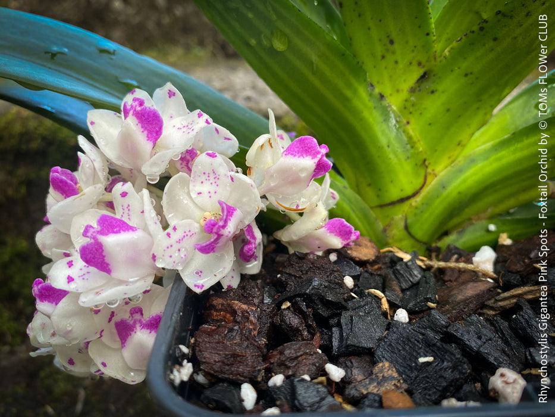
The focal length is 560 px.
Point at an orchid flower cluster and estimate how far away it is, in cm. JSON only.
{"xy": [163, 226], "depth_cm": 17.0}
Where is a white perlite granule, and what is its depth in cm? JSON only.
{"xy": [507, 385], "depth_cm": 14.7}
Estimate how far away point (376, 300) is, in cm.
17.8
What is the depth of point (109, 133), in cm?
16.5
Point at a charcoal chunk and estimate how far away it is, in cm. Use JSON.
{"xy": [424, 372], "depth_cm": 15.3}
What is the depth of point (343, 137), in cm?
20.1
